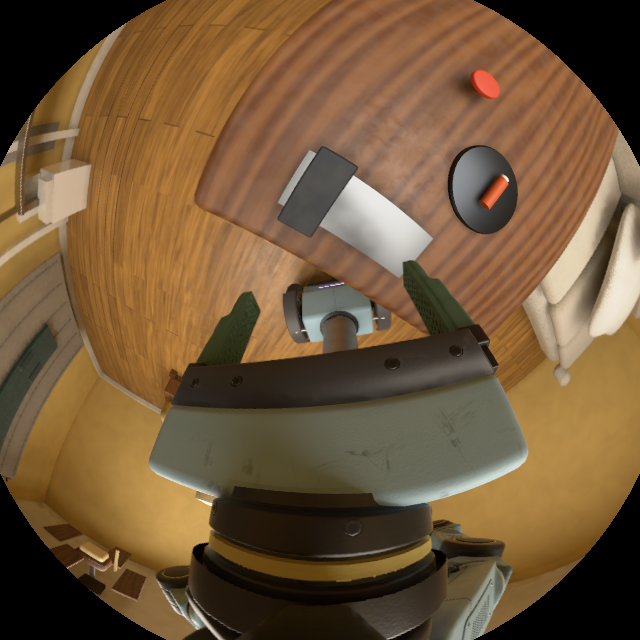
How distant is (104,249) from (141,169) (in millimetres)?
864

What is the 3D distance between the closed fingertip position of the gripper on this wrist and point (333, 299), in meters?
0.92

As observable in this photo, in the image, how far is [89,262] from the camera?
1.16 m

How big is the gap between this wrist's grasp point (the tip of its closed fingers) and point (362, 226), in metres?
0.26

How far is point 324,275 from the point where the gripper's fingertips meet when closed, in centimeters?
117.4

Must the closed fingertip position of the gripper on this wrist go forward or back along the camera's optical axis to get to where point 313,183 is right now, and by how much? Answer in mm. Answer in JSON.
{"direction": "forward", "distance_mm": 102}

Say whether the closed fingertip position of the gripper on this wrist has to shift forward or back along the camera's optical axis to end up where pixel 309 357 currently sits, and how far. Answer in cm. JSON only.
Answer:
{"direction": "back", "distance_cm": 8.2}

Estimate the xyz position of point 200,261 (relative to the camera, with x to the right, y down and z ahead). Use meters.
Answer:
(-0.798, -0.391, 1.241)

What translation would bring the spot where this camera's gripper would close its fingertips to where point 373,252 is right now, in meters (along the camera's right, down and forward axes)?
(0.097, -0.105, 0.236)

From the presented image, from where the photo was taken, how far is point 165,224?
3.480ft

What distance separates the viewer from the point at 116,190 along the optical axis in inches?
32.94

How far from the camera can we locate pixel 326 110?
242mm

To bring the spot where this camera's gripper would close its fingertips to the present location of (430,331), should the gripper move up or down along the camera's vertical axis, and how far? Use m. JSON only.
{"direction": "down", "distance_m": 0.030}

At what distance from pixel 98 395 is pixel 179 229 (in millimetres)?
3900

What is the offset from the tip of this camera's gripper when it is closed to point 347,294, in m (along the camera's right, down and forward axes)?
(0.133, -0.104, 0.912)

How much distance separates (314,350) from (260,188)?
145.5cm

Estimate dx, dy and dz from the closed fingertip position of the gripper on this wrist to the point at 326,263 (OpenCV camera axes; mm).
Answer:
(9, -93, 281)

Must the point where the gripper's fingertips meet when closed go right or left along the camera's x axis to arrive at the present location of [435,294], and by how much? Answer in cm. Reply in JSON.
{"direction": "right", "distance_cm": 5.4}

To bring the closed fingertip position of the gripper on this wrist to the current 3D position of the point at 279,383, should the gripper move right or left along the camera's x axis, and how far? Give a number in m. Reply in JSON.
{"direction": "left", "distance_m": 0.017}

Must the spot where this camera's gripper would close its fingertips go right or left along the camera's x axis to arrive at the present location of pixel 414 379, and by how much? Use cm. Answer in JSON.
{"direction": "right", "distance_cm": 2.1}
